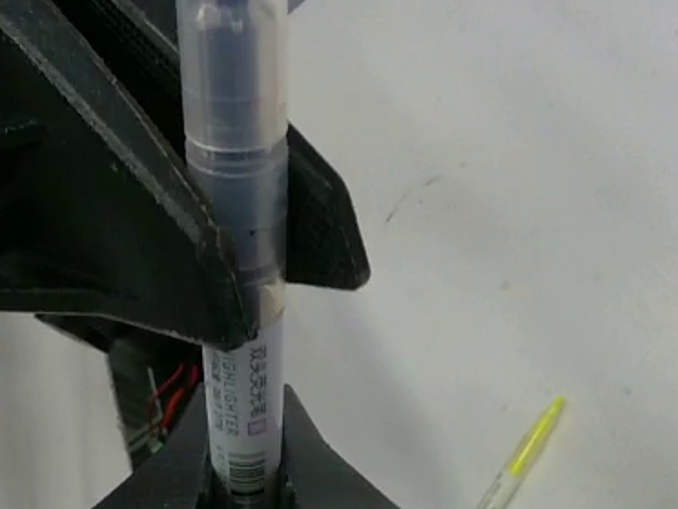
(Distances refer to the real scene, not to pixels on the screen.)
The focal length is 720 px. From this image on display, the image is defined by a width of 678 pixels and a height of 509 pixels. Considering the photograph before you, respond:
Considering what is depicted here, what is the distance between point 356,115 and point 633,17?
0.18m

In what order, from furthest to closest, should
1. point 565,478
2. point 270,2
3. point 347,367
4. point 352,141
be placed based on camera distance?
point 352,141 → point 347,367 → point 565,478 → point 270,2

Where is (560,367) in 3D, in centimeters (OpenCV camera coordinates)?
(10.9, 5.6, 36.5)

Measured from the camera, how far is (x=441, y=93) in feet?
1.63

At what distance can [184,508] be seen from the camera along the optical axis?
0.08 meters

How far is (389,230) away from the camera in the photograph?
463 millimetres

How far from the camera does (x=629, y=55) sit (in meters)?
0.43

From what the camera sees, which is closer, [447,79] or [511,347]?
[511,347]

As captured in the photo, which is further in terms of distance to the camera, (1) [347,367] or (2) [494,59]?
(2) [494,59]

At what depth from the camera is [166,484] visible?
90 millimetres

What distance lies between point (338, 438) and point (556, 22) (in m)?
0.29

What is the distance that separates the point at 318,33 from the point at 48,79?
0.55 meters

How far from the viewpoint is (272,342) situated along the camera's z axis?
87 millimetres

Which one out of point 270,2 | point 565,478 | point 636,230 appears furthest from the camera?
point 636,230

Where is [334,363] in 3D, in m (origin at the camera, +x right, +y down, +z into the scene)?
(-0.003, 0.066, 0.435)

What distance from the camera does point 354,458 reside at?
0.40m

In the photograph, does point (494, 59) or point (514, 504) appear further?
point (494, 59)

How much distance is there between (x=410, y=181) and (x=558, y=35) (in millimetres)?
126

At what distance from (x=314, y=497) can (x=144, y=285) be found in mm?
34

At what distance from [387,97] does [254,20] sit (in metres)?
0.46

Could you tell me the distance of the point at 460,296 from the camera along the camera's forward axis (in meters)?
0.41

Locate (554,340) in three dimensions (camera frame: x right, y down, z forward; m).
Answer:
(0.108, 0.044, 0.374)

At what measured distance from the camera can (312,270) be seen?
0.09 m
